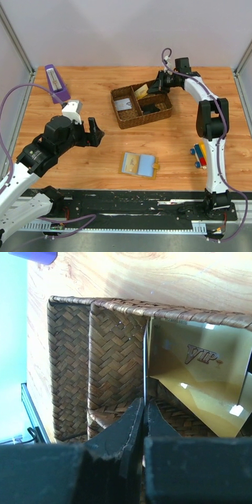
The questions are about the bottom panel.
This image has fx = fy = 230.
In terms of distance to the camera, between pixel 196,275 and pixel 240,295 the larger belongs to pixel 196,275.
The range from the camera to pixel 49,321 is 265 mm.
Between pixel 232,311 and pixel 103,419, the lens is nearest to pixel 232,311.
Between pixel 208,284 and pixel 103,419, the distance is 138 mm.
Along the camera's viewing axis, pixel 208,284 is 172 mm out.
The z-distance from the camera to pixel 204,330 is 154 mm.
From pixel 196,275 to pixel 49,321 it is 168 mm.
